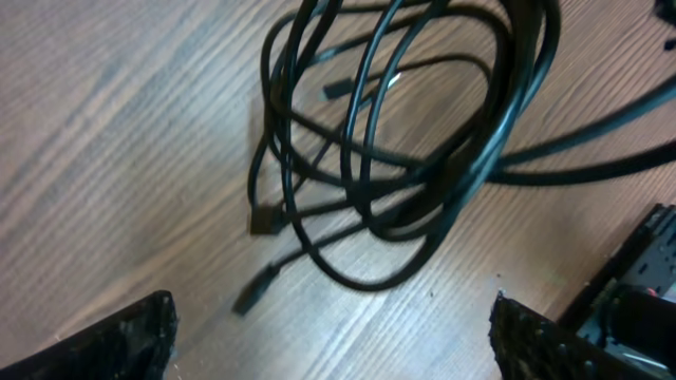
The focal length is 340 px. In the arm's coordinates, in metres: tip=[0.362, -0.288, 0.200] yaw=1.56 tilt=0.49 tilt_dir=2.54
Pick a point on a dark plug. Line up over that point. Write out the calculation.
Dark plug: at (257, 286)
Going straight down, the gripper lands at: (268, 216)
Offset right in the image ≈ -0.009 m
Offset up in the image ≈ -0.060 m
Image right, in the arm's axes = (cos(yaw), sin(yaw)) = (cos(1.56), sin(1.56)) = (0.011, 1.000)
Image up, in the arm's axes = (-sin(yaw), cos(yaw)) = (-1.000, 0.011)
Move = offset right × image right + offset up × image up = -0.009 × (0.011, 1.000) + (-0.060) × (-1.000, 0.011) = (0.060, -0.010) m
New position = tip + move = (0.362, -0.288) + (0.060, -0.010) = (0.422, -0.298) m
Distance to move = √(0.060² + (-0.010)²) = 0.061 m
Lined up already (within 0.02 m)? 0.061 ≥ 0.02, so no
